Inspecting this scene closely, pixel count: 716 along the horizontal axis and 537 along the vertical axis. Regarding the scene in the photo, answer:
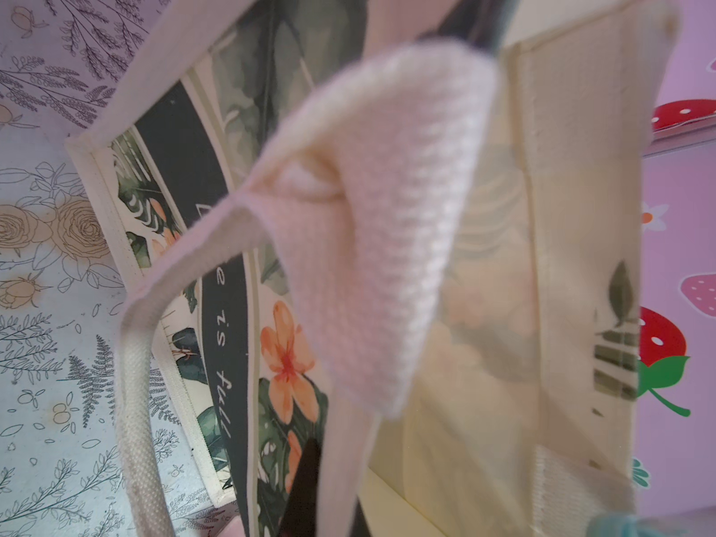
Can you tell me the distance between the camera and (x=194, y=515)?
0.772ft

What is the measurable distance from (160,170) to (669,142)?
2.594 feet

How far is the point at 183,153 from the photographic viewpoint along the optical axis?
0.123 meters

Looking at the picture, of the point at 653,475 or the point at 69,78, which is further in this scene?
the point at 653,475

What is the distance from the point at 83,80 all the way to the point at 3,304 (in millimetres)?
153

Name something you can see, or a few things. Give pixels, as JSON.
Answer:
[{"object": "cream handle", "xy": [371, 232]}]

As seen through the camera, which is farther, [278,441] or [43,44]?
[43,44]

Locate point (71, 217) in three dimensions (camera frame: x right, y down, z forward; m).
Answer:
(-0.200, -0.034, 0.189)

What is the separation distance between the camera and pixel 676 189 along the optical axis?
0.588m

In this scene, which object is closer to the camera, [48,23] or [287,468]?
[287,468]

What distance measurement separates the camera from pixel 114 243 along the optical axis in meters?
0.194

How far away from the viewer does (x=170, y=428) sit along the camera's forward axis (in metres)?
0.226

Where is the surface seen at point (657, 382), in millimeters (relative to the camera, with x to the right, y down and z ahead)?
(511, 185, 574)

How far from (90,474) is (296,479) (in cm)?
23.0

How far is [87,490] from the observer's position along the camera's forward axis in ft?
0.618

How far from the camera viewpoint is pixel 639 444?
1.901ft

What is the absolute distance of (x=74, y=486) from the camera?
0.603 ft

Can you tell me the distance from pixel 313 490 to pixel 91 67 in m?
0.292
